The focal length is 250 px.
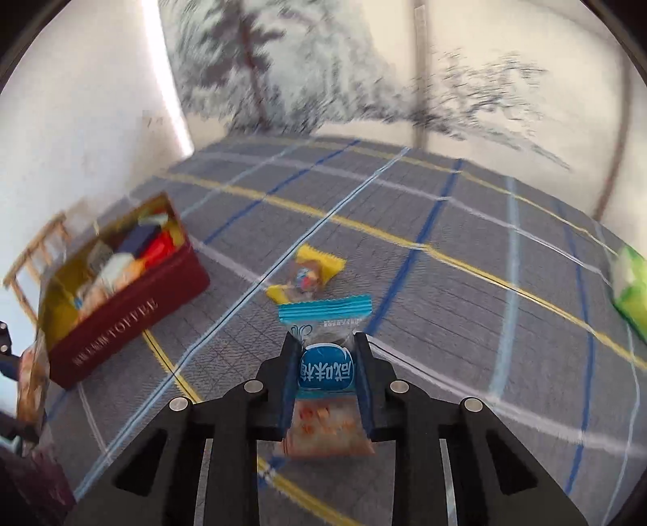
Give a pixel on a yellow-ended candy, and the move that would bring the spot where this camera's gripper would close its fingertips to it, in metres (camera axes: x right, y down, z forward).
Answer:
(307,277), offset (-0.013, -0.034, 0.051)

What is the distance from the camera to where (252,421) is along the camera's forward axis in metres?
0.062

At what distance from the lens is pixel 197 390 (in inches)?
5.69

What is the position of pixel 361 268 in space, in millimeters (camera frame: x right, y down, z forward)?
(31, -4, 211)

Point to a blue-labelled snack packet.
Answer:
[326, 348]

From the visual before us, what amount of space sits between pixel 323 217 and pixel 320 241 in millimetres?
43

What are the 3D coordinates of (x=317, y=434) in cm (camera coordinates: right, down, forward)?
(-0.4, 7.9, 10.5)

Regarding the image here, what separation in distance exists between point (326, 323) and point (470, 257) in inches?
6.87

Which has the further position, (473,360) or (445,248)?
(445,248)

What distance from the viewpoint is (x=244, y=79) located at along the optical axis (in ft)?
1.900

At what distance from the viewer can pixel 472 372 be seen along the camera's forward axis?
13.7cm

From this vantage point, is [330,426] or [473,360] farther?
[473,360]

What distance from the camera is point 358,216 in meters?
0.265

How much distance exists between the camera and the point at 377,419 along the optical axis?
0.064m

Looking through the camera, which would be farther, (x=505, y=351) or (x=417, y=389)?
(x=505, y=351)

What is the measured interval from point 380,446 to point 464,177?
1.245 feet

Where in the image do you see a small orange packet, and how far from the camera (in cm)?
[330, 433], 10.5 cm

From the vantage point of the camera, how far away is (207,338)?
0.174 m

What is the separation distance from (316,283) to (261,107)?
2.396ft

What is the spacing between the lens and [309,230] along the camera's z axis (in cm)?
25.6
